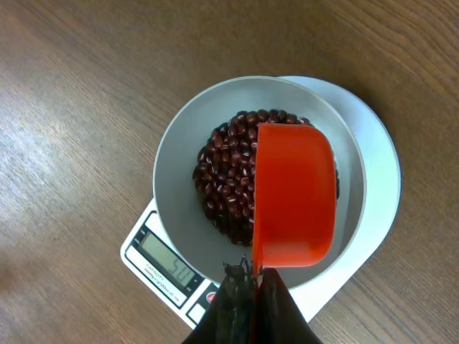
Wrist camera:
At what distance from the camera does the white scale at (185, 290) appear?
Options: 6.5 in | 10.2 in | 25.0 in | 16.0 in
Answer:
10.2 in
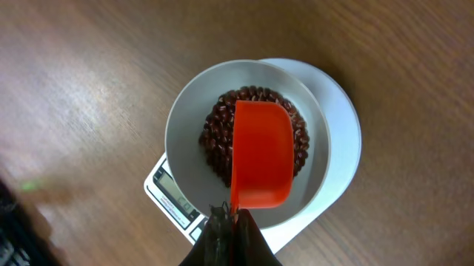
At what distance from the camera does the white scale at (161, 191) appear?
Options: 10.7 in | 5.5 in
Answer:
10.7 in
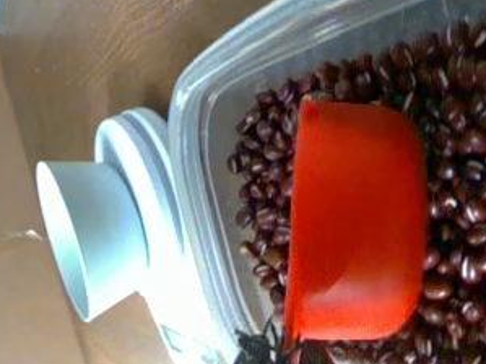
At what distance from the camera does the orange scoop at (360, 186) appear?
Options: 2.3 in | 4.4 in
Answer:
4.4 in
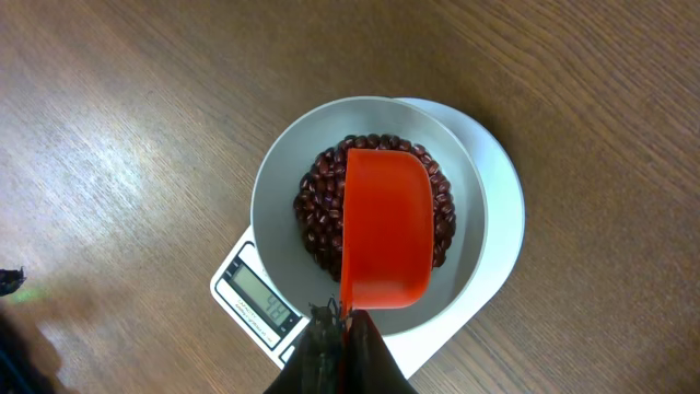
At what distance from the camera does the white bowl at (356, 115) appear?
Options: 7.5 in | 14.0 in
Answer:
7.5 in
